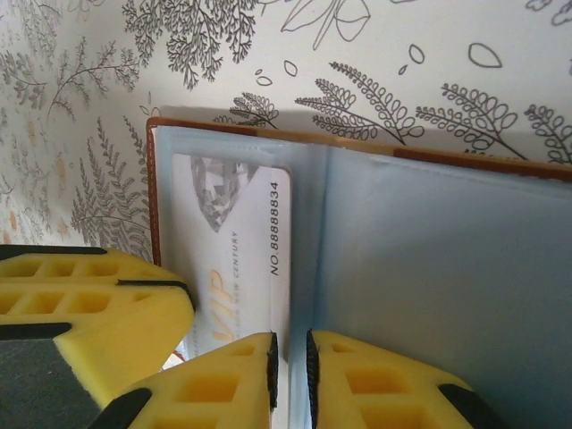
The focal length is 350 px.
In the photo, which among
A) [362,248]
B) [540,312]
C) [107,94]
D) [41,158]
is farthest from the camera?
[41,158]

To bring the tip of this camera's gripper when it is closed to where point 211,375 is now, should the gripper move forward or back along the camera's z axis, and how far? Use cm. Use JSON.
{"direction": "back", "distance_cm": 2.2}

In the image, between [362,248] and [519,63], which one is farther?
[362,248]

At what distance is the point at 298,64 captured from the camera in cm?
9.3

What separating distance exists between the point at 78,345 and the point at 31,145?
0.235 m

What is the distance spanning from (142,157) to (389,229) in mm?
119

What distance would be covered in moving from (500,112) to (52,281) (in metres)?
0.129

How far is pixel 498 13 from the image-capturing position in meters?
0.063

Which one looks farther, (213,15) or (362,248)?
(213,15)

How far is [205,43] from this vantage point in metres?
0.115

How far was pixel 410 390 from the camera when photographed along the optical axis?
63 millimetres

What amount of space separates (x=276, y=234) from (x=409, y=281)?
1.41 inches

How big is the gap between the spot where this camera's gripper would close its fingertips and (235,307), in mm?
26

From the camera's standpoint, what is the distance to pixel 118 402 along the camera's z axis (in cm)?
6.0

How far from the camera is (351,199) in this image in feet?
0.273

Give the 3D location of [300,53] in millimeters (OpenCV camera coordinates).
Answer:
(3, -42, 92)

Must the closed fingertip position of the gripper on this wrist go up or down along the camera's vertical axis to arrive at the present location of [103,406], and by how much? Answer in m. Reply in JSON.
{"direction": "down", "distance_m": 0.019}

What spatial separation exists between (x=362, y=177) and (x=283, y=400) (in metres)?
0.072

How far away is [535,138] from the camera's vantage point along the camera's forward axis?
0.062 metres

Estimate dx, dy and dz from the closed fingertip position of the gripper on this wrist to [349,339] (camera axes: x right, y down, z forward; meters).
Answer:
(0.013, -0.006, -0.010)

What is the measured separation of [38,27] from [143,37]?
126 mm

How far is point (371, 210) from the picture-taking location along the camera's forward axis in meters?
0.080

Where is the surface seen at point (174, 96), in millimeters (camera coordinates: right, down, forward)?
(-43, -44, 131)

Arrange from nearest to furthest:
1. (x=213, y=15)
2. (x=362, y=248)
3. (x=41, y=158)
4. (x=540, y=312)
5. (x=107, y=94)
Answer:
(x=540, y=312)
(x=362, y=248)
(x=213, y=15)
(x=107, y=94)
(x=41, y=158)

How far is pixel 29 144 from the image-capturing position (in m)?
0.262

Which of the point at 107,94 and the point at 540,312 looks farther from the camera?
the point at 107,94

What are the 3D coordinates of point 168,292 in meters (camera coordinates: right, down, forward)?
(-0.039, 0.026, 0.114)
